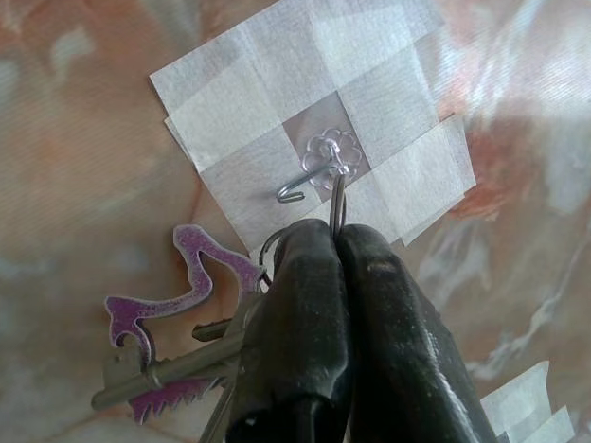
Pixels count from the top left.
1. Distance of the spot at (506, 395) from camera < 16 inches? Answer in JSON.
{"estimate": true}
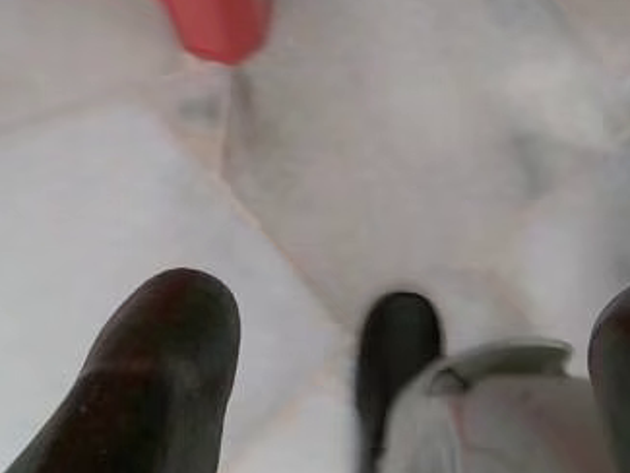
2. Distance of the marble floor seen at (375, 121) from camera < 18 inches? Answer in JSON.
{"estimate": false}
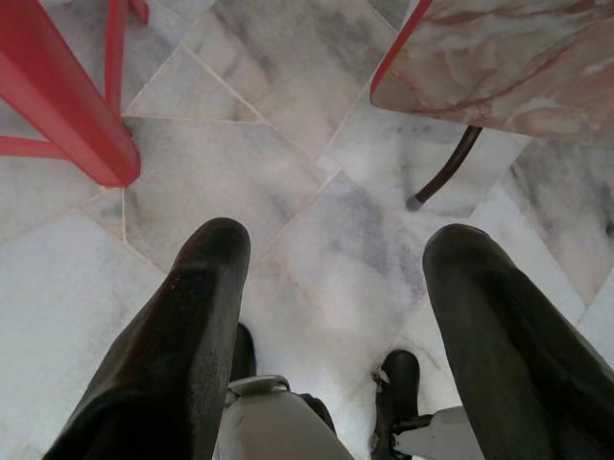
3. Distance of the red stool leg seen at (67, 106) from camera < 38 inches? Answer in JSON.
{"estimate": true}
